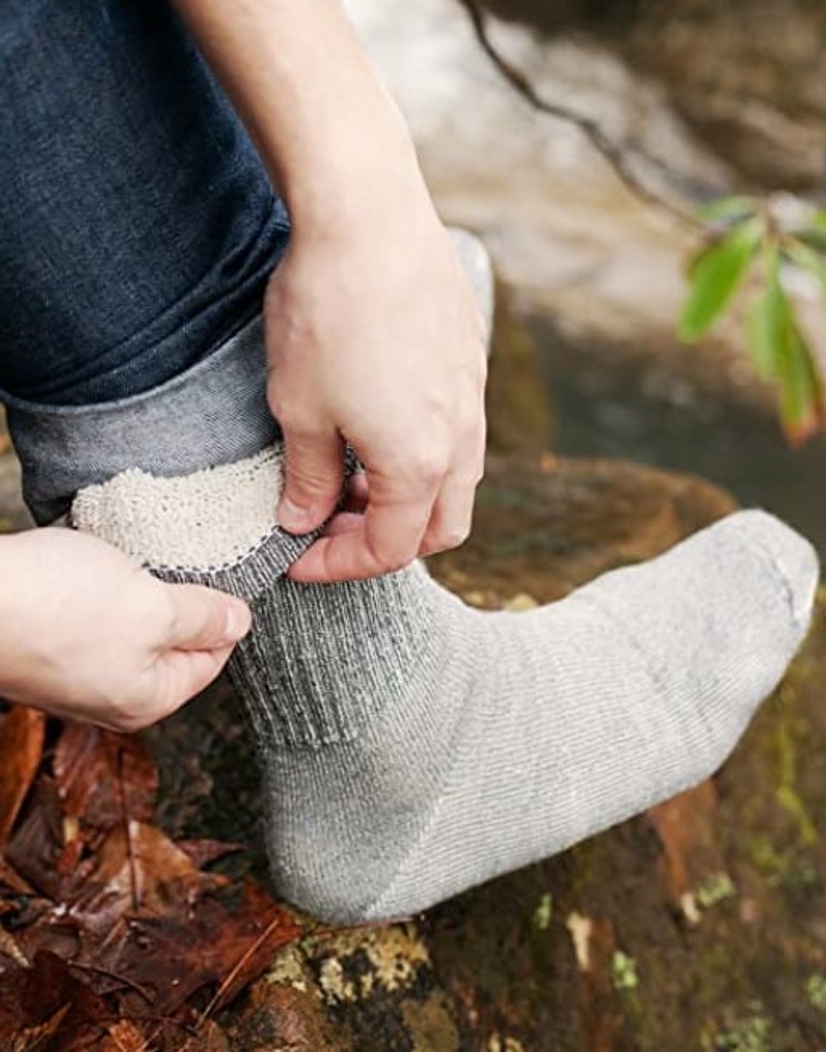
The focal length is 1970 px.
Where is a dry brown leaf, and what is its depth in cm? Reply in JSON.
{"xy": [203, 950], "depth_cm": 77.3}
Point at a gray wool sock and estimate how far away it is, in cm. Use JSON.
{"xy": [465, 686], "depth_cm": 83.3}
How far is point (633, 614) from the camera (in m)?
0.90
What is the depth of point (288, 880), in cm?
81.9
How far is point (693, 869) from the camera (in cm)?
100.6
